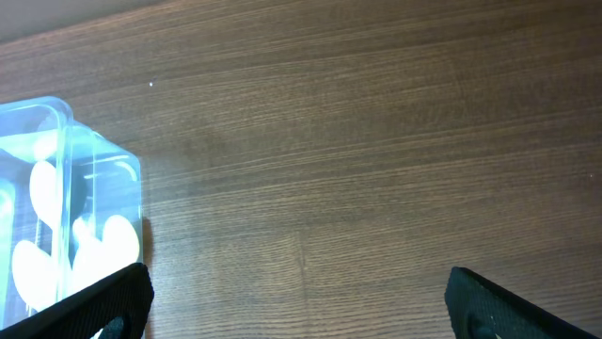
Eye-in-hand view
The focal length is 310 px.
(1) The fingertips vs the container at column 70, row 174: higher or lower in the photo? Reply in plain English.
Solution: In the photo, the fingertips appear lower than the container at column 70, row 174.
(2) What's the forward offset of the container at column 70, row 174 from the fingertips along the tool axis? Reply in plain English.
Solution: Along the tool axis, the container at column 70, row 174 sits beyond the tool tip by 6.9 inches.
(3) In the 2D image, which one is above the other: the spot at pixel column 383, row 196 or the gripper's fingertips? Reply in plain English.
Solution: The spot at pixel column 383, row 196 appears above the gripper's fingertips in the 2D image.
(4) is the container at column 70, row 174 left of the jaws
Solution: yes
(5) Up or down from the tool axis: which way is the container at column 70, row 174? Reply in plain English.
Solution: To aim directly at the container at column 70, row 174, the end effector must shift, in its own frame, down.
